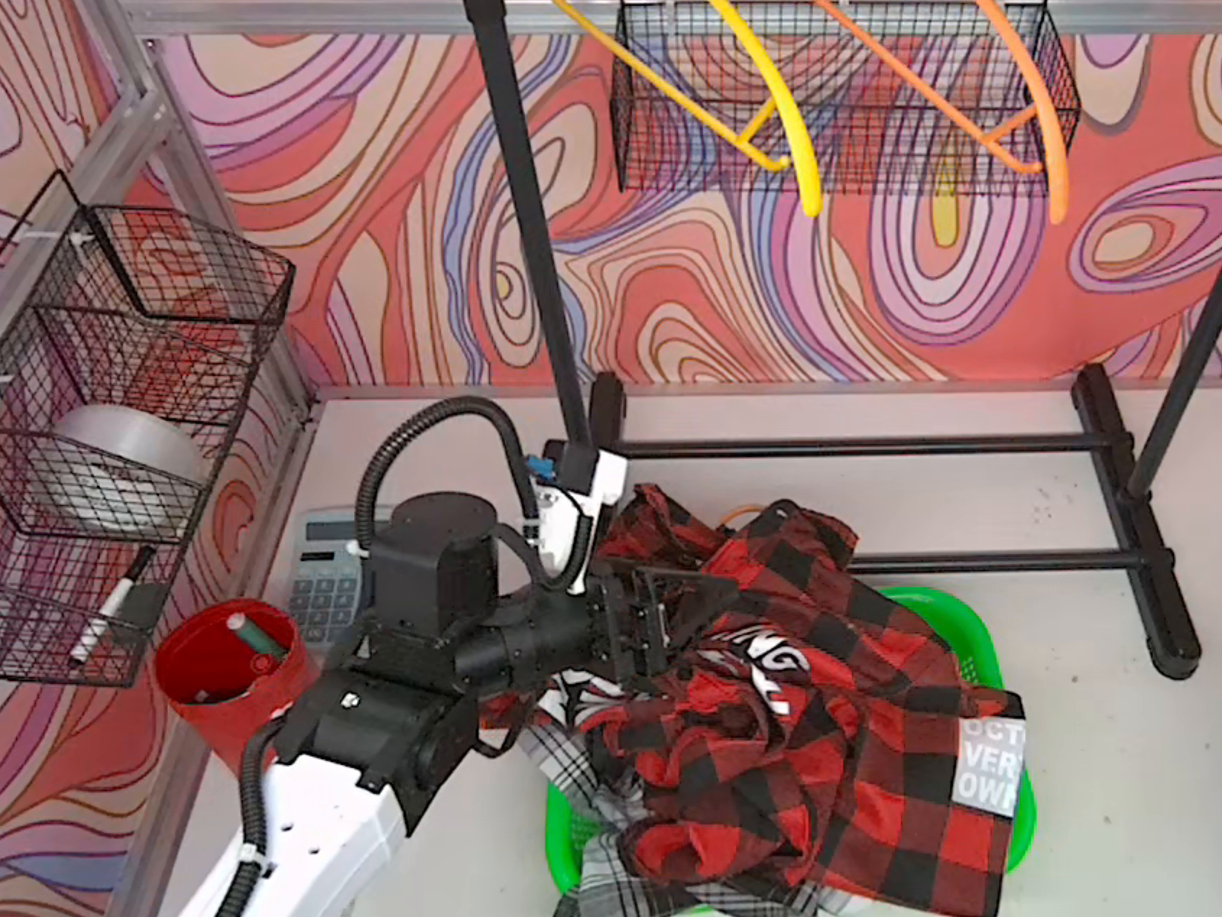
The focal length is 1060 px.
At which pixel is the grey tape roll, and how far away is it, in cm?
(138, 470), 71.4 cm
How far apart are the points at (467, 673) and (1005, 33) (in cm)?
48.0
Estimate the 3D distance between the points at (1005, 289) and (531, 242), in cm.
57.3
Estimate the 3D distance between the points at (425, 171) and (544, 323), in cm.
28.2
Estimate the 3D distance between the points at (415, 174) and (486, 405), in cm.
58.7
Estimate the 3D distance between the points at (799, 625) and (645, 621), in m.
0.176
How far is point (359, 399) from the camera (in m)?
1.257
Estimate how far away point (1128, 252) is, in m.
1.137
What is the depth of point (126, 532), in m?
0.767
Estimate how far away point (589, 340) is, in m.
1.216
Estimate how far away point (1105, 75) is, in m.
0.988
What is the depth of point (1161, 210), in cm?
110.0
